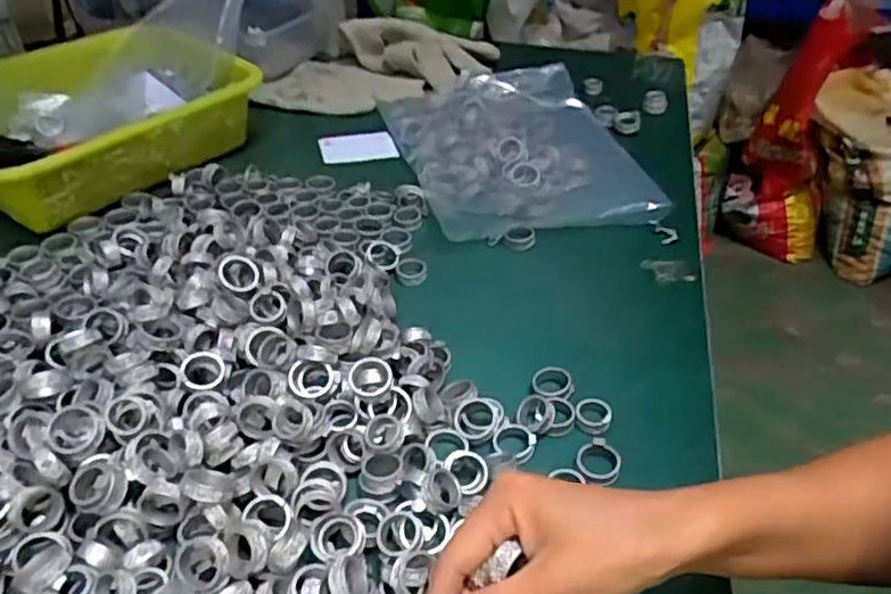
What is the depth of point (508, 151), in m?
0.696
